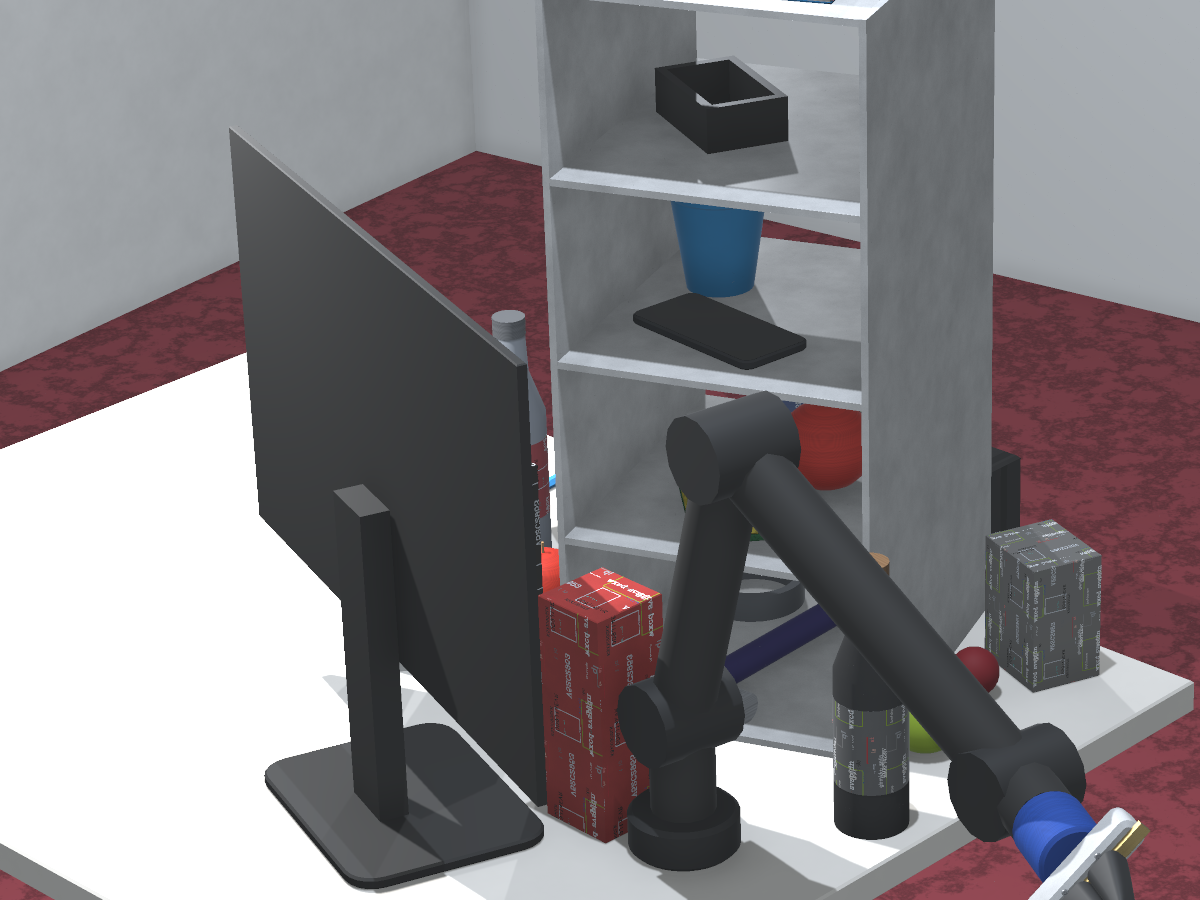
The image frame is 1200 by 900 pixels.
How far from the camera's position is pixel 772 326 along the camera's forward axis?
10.443 ft

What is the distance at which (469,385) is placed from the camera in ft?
9.17

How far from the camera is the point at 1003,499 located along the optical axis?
4759mm

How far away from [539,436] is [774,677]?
1.144 feet

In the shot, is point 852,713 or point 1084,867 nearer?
point 1084,867

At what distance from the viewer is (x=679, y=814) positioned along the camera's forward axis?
3.04m

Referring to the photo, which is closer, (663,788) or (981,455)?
(663,788)

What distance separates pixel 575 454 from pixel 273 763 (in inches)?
14.01

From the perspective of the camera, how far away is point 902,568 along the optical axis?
10.469 feet

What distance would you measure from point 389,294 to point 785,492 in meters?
0.34

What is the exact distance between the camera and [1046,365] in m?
6.19

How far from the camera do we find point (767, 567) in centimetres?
315.4

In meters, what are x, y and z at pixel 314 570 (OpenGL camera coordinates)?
(-0.236, -0.100, -3.214)

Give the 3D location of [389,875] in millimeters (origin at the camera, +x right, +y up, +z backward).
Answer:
(-164, -332, -3032)

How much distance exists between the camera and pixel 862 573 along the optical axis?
2824mm

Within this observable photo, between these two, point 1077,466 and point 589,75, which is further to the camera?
point 1077,466

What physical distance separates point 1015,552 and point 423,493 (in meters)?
0.59

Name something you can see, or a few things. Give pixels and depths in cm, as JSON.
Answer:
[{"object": "box", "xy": [584, 690], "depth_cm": 304.2}, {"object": "phone", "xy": [720, 331], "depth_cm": 317.7}]
